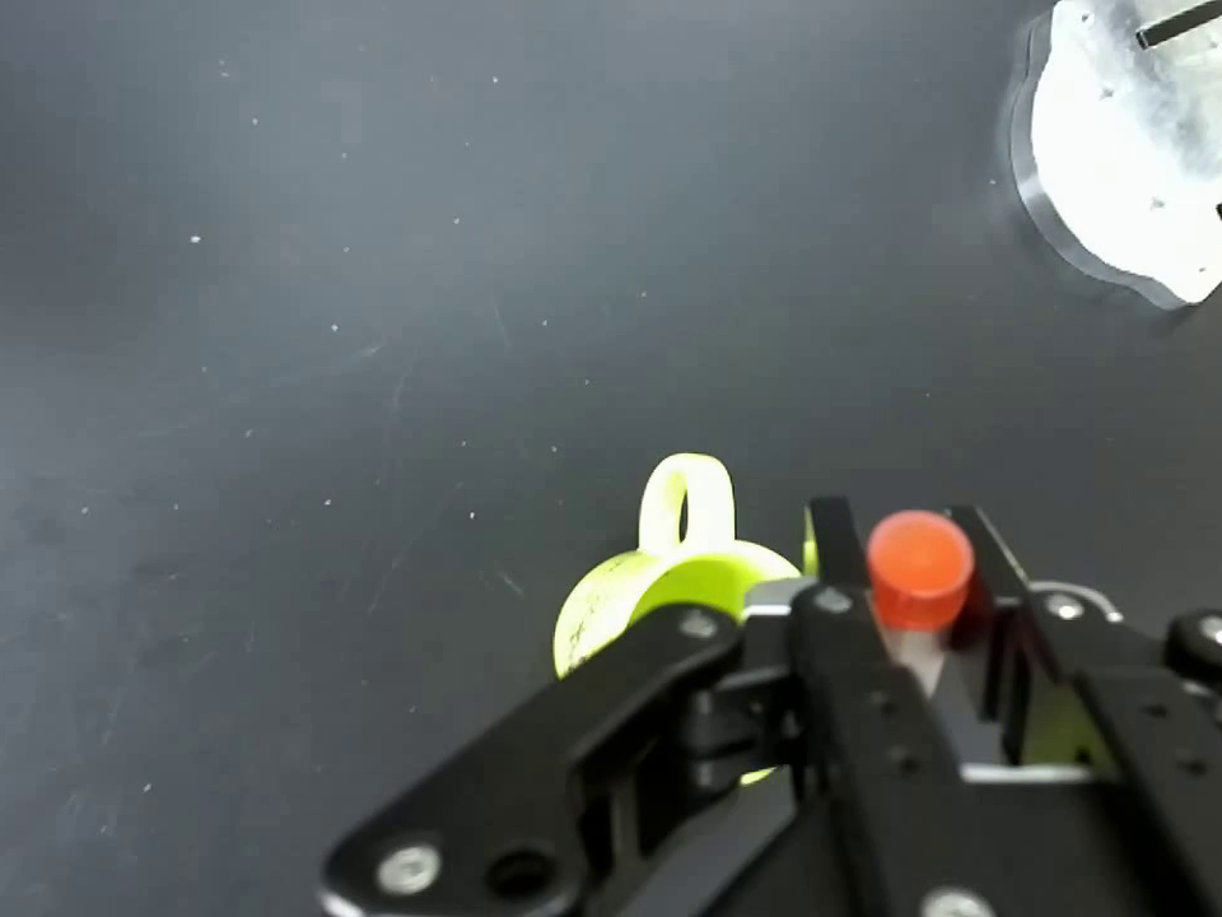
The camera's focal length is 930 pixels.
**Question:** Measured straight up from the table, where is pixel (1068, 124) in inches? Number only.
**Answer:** 0.7

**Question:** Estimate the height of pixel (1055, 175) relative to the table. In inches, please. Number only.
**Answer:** 0.7

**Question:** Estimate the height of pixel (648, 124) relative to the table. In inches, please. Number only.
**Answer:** 0.0

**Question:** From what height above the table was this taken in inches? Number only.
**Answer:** 16.1

